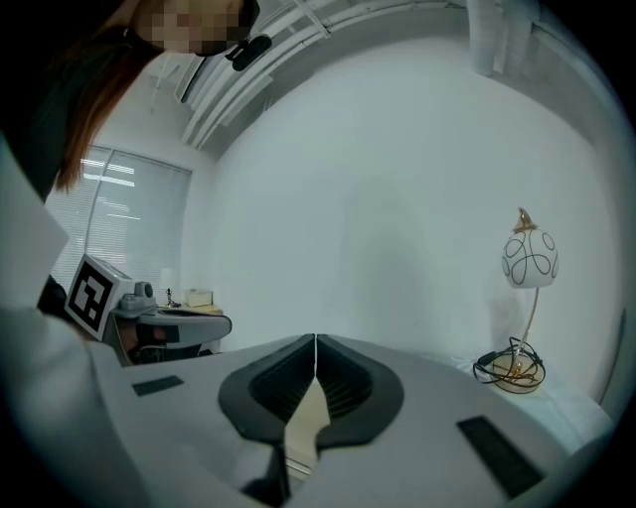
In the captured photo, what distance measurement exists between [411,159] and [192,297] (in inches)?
72.81

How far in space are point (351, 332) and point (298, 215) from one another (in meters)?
0.582

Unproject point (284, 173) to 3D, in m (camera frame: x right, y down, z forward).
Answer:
(-0.195, -0.508, 0.812)

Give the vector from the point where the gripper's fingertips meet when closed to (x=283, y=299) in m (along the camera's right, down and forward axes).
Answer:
(-0.166, 0.158, 0.641)

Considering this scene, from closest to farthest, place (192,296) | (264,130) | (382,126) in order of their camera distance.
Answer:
(382,126) → (264,130) → (192,296)

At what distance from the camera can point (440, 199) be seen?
0.397m

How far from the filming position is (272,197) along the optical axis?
849 millimetres

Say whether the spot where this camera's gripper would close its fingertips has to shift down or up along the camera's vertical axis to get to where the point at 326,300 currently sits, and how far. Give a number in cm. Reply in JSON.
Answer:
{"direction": "down", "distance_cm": 12.3}

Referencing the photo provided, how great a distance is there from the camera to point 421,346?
40.3 cm

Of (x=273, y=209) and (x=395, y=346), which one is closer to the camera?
(x=395, y=346)

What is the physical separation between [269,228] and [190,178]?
157.2 cm

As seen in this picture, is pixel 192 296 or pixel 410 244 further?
pixel 192 296

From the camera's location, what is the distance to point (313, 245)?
66.9 cm

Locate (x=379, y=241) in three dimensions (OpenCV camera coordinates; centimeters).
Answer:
(22.1, -6.0, 51.4)

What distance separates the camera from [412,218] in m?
0.451

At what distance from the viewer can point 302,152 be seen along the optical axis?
2.451ft

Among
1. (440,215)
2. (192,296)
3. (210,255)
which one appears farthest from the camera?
(210,255)

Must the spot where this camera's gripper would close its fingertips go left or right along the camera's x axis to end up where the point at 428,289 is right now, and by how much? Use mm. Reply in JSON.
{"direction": "right", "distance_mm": 366}

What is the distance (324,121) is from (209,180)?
166.1 cm

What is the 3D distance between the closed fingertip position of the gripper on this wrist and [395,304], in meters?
0.466

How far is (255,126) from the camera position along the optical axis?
3.674 feet

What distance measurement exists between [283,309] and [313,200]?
0.561 m

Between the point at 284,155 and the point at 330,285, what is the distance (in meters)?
0.837

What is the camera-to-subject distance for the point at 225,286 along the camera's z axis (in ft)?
3.630

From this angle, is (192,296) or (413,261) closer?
(413,261)

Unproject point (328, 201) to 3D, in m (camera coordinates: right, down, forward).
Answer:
(0.049, -0.250, 0.639)

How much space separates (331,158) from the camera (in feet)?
2.104
